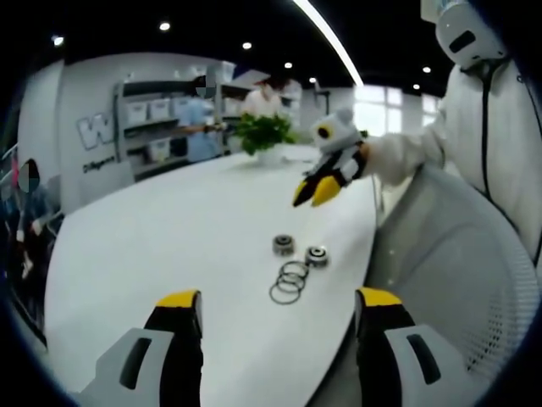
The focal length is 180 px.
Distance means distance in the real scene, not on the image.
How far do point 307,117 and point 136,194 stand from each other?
4.947 m

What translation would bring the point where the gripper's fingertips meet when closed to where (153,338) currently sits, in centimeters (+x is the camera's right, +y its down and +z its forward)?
(-5.8, -0.1, -6.5)

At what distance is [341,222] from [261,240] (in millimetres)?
197

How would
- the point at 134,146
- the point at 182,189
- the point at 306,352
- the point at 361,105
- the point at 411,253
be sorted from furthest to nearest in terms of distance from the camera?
the point at 361,105
the point at 134,146
the point at 182,189
the point at 411,253
the point at 306,352

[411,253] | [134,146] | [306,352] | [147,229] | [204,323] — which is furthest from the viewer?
[134,146]

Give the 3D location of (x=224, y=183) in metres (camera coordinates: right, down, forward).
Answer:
(-0.209, -0.103, 0.720)

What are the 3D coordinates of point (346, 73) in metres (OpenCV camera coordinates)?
(1.967, -3.724, 3.656)

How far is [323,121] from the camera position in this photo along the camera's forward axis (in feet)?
0.904

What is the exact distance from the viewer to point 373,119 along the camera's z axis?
3.879m

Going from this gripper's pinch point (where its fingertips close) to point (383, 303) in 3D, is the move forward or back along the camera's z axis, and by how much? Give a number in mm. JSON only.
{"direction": "back", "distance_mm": 35}

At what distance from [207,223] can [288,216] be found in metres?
0.200

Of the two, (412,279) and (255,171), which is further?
(255,171)

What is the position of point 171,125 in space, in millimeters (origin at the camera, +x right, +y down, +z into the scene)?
(-1597, -1267, 2228)

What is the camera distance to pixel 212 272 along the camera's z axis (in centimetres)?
27.2

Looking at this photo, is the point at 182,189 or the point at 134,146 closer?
the point at 182,189

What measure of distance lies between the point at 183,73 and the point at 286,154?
77.22 inches

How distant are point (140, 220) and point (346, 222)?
58.1 centimetres

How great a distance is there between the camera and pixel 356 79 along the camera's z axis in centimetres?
340.3

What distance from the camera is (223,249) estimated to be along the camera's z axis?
0.328m

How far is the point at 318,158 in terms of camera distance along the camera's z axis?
1.182 meters

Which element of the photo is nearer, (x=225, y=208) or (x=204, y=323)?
(x=204, y=323)

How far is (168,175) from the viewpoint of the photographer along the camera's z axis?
3.061ft

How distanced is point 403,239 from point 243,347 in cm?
30.6

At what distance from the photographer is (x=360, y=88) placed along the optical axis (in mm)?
3766

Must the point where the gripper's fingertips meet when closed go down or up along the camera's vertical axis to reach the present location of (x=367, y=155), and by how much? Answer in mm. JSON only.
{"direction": "up", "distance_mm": 154}

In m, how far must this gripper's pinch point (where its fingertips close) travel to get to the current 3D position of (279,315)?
0.117

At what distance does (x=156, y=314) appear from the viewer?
70 millimetres
